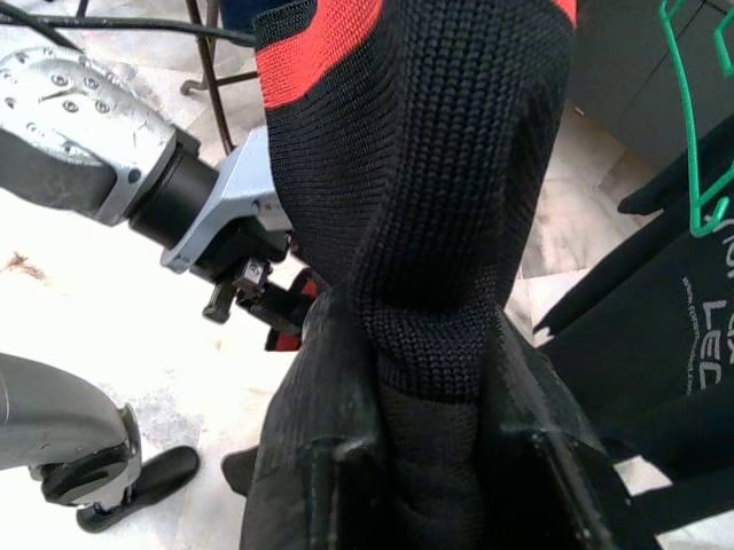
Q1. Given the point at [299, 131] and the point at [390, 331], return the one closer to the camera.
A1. point at [390, 331]

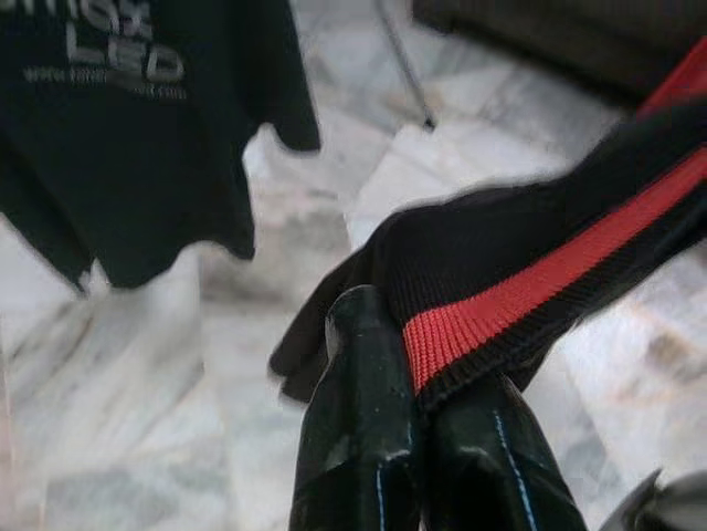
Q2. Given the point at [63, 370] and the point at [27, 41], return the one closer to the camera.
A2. point at [27, 41]

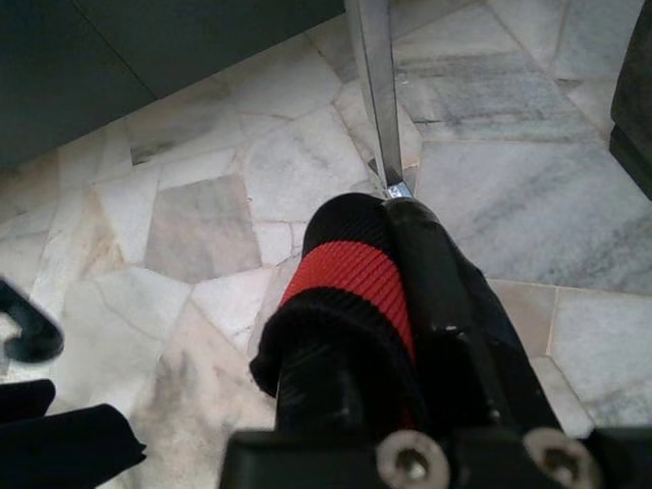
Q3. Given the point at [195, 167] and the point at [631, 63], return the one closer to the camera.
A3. point at [631, 63]

